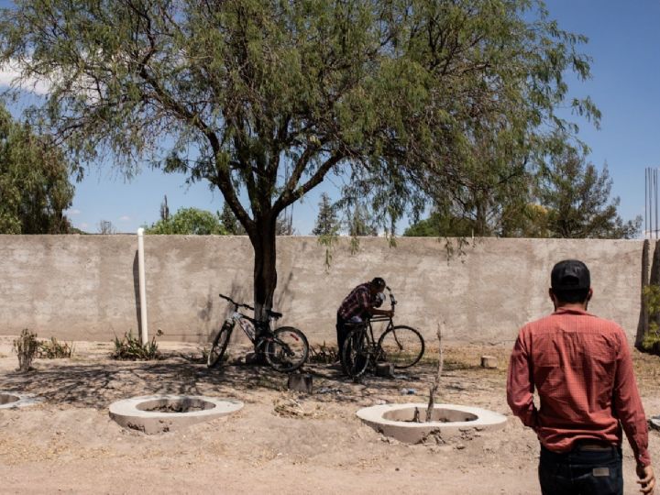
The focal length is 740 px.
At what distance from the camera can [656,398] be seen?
936cm

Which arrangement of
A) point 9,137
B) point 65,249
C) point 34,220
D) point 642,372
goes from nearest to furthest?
point 9,137
point 642,372
point 65,249
point 34,220

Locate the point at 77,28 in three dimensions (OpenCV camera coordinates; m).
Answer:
(-2.92, -2.53, 8.52)

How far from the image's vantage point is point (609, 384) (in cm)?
308

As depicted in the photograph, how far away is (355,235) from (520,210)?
2331 millimetres

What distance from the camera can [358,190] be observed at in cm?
1006

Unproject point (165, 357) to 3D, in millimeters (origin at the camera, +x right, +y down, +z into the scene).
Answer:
(-2615, 1741, 11745)

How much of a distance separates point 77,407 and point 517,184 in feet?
19.3

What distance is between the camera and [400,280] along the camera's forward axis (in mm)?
14212

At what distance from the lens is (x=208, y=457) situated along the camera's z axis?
6.35 meters

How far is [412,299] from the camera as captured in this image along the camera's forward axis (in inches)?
561

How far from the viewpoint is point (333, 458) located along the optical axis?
21.0ft

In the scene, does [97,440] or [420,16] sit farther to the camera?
[420,16]

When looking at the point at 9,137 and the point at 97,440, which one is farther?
the point at 9,137

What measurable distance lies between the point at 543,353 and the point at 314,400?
5.57 m

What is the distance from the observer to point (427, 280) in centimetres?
1424

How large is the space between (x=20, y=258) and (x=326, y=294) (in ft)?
19.3

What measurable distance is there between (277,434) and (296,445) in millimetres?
254

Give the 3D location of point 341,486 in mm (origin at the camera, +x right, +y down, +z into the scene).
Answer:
(87, 1835, 5720)

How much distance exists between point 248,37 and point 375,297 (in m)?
3.73

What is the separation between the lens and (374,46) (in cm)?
909

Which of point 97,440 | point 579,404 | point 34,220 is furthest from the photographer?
point 34,220

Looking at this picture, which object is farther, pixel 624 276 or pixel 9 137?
pixel 624 276
